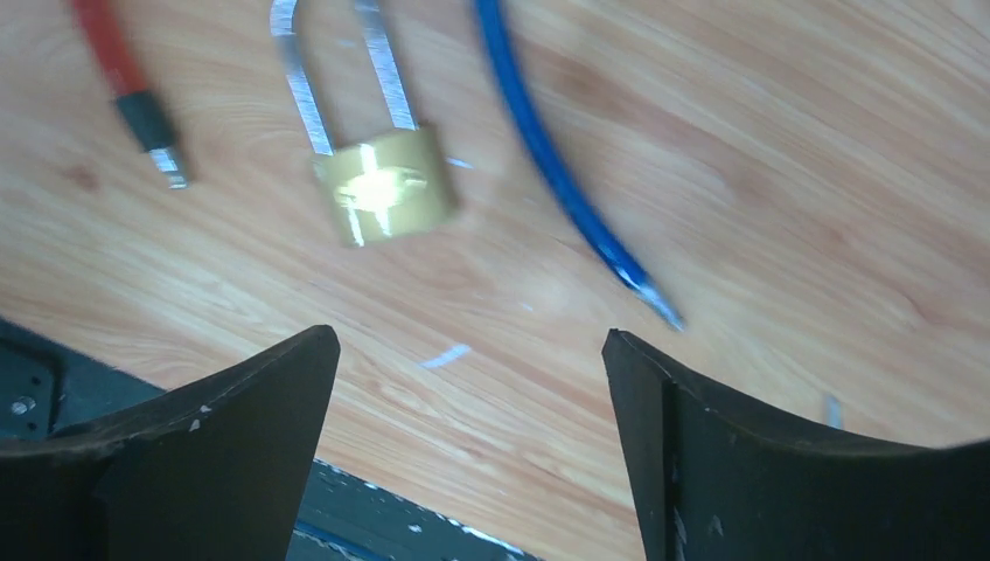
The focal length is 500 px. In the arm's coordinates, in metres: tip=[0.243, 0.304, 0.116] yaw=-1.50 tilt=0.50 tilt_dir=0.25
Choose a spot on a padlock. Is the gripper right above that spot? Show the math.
Padlock: at (387, 189)
Going straight down, the gripper lands at: (500, 235)
Error right in the image ≈ -0.049 m
Error up in the image ≈ 0.025 m
Image right, in the arm's axes = (cos(yaw), sin(yaw)) = (cos(-1.50), sin(-1.50)) = (0.071, -0.997)
Image up, in the arm's axes = (-sin(yaw), cos(yaw)) = (0.997, 0.071)
Move = error right × image right + error up × image up = -0.049 × (0.071, -0.997) + 0.025 × (0.997, 0.071) = (0.021, 0.051) m
Goal = tip + move = (0.243, 0.304) + (0.021, 0.051) = (0.264, 0.355) m
Distance to move = √(0.021² + 0.051²) = 0.055 m
Lined up (within 0.02 m)? 0.055 ≥ 0.02, so no
